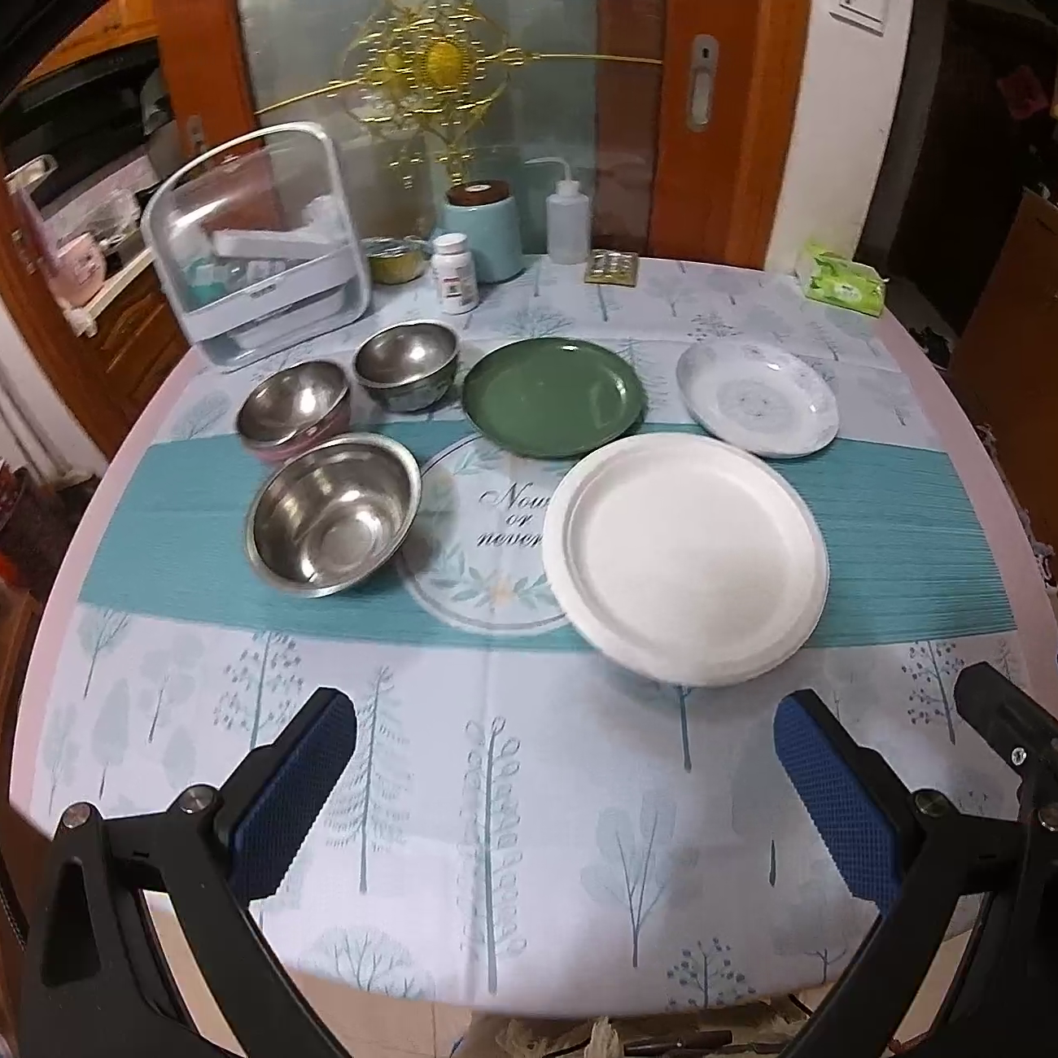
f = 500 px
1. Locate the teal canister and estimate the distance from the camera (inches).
(483, 233), 21.2 inches
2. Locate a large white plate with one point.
(686, 558)
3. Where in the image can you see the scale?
No scale in view, so I can't say.
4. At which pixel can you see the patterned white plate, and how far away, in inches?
(759, 397), 18.8 inches
